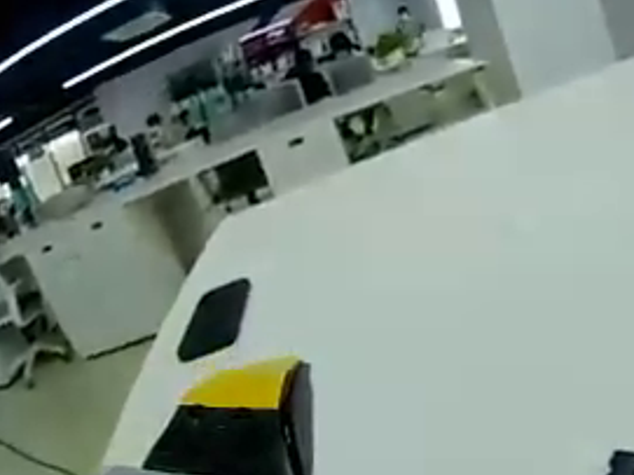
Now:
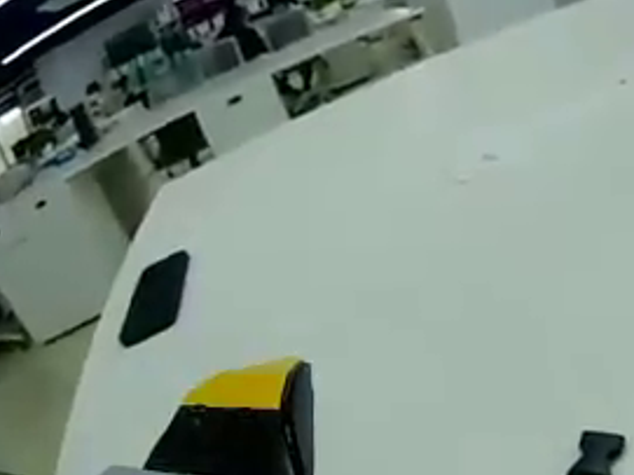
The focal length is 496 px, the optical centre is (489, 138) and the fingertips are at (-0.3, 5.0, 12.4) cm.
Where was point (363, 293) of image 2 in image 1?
[413, 326]
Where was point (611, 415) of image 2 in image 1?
out of view
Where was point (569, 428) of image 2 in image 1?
[597, 450]
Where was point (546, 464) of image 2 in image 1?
out of view
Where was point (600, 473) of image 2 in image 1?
out of view
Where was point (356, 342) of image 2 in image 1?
[393, 368]
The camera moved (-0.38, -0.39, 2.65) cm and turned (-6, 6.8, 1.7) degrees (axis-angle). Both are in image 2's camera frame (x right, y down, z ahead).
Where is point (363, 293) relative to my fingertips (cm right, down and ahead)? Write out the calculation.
Match in image 1: (413, 326)
Lens distortion: too large to triangulate
Depth ~ 35.1 cm
Right of the camera ~ -9.4 cm
Down from the camera ~ 11.6 cm
From the fingertips = (right, down, depth) - fingertips = (-9.4, 11.6, 35.1) - (-0.3, 5.0, 12.4) = (-9.1, 6.6, 22.7) cm
Between the fingers? no
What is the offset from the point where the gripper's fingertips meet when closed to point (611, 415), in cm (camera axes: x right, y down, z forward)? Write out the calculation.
Match in image 1: out of view, so can't triangulate
Depth ~ 20.0 cm
Right of the camera ~ 5.7 cm
Down from the camera ~ 12.9 cm
From the fingertips = (right, down, depth) - fingertips = (5.7, 12.9, 20.0) - (-0.3, 5.0, 12.4) = (6.0, 7.9, 7.6) cm
Between the fingers? no
